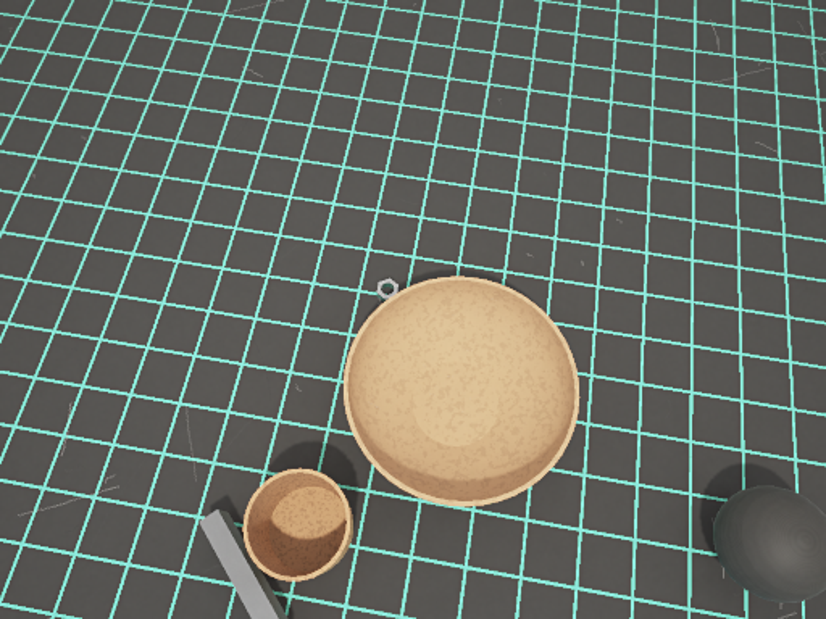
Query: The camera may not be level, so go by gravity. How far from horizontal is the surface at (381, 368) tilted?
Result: 42 deg
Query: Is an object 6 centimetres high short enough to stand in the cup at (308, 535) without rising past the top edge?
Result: No
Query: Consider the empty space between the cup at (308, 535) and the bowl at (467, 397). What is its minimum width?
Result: 2 centimetres
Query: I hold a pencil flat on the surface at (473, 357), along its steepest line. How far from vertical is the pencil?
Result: 63 deg
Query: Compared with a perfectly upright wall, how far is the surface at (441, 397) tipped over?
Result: 90 deg
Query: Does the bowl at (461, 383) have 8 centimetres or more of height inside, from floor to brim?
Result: No
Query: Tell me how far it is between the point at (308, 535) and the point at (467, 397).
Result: 12 centimetres
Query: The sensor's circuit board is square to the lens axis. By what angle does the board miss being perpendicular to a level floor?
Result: 68 deg
